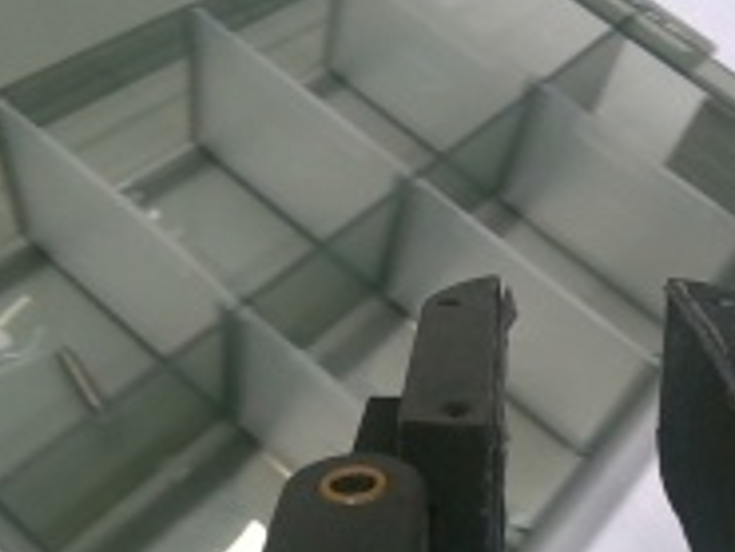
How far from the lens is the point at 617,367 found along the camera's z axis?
17.0 centimetres

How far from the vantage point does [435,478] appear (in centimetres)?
7.7

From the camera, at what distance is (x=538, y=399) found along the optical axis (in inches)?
7.63

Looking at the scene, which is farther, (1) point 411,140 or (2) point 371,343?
(1) point 411,140

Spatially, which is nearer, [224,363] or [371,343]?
[224,363]

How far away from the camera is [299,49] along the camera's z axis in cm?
24.7

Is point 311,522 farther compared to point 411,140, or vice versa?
point 411,140

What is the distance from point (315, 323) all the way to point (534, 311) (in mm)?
50

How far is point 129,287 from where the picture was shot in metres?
0.183

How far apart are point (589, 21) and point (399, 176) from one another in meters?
0.095

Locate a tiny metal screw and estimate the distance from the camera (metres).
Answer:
(77, 379), 0.188 metres

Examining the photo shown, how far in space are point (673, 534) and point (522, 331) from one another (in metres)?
0.060

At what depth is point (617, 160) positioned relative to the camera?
0.204 meters

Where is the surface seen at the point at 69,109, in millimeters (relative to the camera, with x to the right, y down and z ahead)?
(-62, -35, 199)

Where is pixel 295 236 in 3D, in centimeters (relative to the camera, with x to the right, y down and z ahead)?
(-1.7, -0.9, 22.0)

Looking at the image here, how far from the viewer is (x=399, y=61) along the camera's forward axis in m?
0.237

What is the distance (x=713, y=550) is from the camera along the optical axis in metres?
0.082

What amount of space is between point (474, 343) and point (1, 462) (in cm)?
12.0
